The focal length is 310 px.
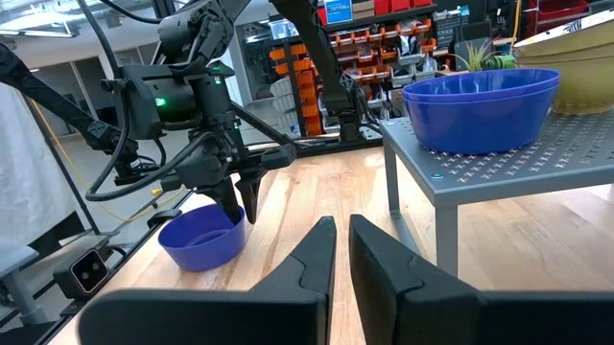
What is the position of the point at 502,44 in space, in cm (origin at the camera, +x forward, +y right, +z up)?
(318.0, 201.6, 134.3)

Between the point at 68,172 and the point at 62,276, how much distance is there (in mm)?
2205

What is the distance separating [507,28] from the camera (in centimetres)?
329.4

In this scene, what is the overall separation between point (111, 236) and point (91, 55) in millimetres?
2959

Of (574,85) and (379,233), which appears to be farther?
(574,85)

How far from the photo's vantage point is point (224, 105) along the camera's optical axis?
0.385 m

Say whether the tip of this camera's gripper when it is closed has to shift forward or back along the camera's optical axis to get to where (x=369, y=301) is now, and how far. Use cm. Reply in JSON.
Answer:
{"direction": "back", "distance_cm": 3.1}

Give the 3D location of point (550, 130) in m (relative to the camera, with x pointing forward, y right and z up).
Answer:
(0.266, 0.210, 0.037)

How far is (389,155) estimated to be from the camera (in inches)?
15.90

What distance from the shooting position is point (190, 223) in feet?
1.573

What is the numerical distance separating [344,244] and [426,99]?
0.227 meters

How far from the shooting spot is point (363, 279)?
0.084m

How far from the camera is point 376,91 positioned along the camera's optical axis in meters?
2.392

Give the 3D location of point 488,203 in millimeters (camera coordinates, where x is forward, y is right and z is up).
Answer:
(422, 248, -41)

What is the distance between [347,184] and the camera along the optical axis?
22.77 inches

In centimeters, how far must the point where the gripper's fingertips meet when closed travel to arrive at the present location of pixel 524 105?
19.3

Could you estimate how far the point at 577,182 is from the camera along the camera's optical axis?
197 mm

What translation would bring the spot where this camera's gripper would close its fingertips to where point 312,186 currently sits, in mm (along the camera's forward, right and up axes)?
(491, -2, -6)

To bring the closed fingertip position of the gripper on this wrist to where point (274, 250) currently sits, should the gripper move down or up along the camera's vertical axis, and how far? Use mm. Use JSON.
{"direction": "down", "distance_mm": 88}

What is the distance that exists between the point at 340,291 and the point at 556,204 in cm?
30.3

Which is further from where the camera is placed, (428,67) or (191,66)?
(428,67)

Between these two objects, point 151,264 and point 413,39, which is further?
point 413,39

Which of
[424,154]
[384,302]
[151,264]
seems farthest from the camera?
[151,264]

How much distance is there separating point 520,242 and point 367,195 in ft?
0.753

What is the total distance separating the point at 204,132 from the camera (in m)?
0.371

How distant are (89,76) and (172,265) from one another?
4545 millimetres

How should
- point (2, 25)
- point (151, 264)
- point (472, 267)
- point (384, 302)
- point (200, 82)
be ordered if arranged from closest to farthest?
point (384, 302) → point (472, 267) → point (200, 82) → point (151, 264) → point (2, 25)
